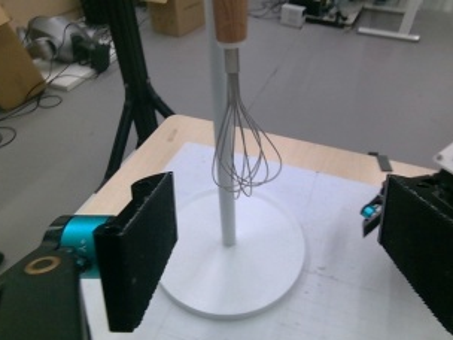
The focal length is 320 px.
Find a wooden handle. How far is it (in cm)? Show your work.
Position in the image: (237, 27)
Edge pixels: (215, 21), (246, 21)
Size in pixels = 246 - 215 = 31 px
True size ≈ 2.0 cm
Distance from the camera = focal length × true size / size in pixels = 320 × 2.0 / 31 = 20.6 cm
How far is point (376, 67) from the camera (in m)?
2.270
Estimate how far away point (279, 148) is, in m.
0.630
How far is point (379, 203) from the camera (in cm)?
38.3
